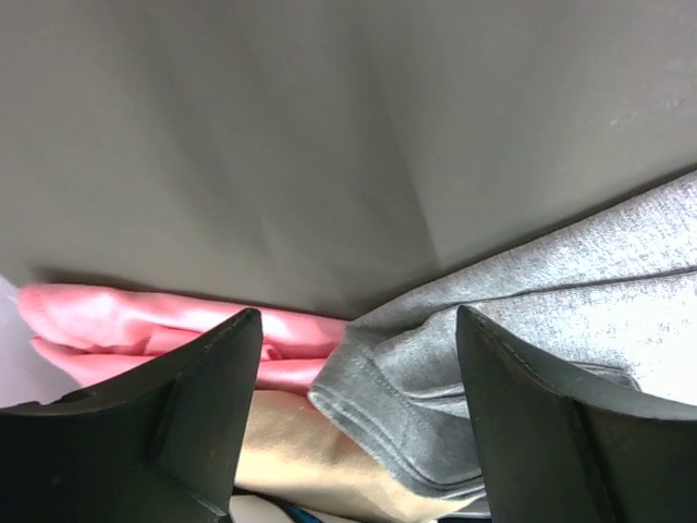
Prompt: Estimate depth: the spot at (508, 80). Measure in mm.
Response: Roughly 111 millimetres.

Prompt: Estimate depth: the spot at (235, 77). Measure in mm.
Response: Roughly 122 millimetres.

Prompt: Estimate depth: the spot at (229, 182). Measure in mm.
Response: Roughly 148 millimetres.

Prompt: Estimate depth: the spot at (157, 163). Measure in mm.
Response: Roughly 148 millimetres.

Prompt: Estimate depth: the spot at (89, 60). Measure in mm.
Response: Roughly 126 millimetres.

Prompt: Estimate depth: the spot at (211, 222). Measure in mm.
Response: Roughly 163 millimetres.

